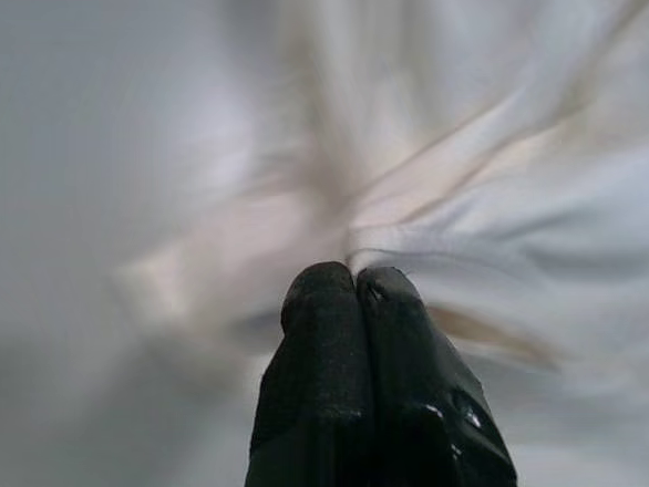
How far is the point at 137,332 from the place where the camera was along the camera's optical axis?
0.528 ft

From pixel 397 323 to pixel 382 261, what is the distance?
0.113 ft

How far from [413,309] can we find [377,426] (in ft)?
0.07

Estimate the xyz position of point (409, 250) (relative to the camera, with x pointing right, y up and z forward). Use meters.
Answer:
(0.020, -0.002, 0.108)

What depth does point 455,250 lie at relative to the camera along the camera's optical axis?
112mm

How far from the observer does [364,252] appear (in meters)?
0.10

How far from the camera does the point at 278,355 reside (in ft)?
0.23

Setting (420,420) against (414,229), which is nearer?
(420,420)

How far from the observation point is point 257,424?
6.1 cm

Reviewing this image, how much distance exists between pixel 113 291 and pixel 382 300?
4.92 inches

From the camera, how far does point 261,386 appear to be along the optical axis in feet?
0.22

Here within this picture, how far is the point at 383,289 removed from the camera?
8.0 cm

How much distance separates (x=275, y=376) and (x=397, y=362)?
0.058ft

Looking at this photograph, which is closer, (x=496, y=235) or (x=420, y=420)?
(x=420, y=420)

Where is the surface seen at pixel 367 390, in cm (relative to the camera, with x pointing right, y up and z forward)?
(0.6, -2.1, 6.2)

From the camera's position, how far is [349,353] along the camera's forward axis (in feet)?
0.21

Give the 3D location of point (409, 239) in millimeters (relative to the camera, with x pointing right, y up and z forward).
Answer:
(20, 1, 109)

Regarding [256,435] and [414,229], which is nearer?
[256,435]

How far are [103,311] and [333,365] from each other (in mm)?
128

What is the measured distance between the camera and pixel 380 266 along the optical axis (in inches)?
4.03

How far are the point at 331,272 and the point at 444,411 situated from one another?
38 mm
